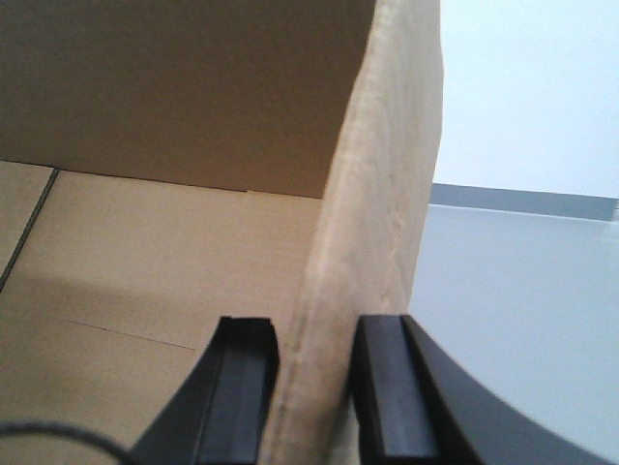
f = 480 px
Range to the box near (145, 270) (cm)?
35.9
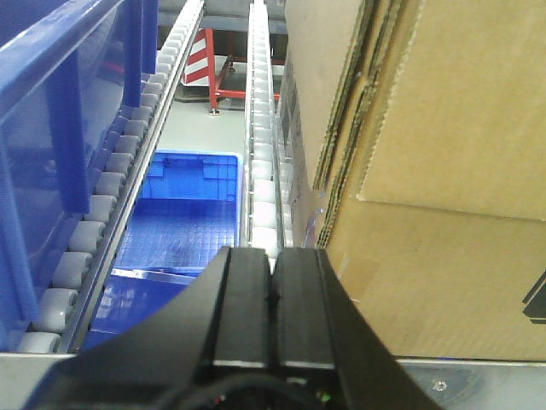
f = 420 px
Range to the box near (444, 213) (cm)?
19.9
